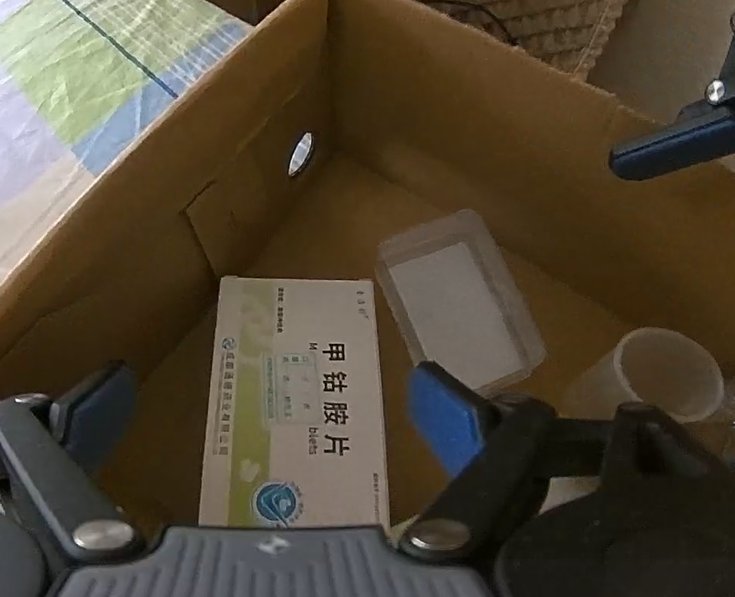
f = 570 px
### At which pixel can you see a medicine box, and how far away, in centimeters?
(298, 404), 22.9 cm

### Kindly provide the distance between the spot at pixel (290, 181) and the spot at pixel (526, 61).
My estimate is 13.8 cm.

### Tell me whether the spot at pixel (480, 325) is closer to the camera than the spot at pixel (223, 429).
no

### Find a cardboard box. Give the pixel, then the depth in centimeters.
(130, 196), 17.9 cm

